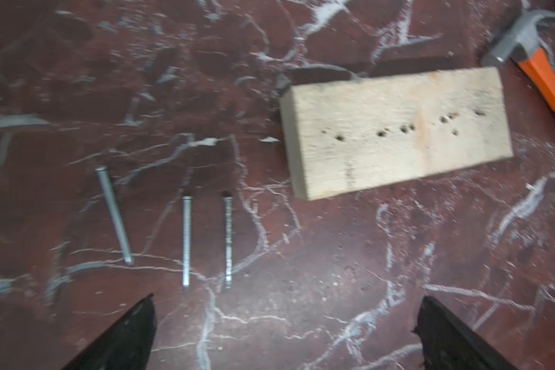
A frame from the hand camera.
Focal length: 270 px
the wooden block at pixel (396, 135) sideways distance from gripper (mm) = 89 right
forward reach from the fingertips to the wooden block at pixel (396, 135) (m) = 0.14
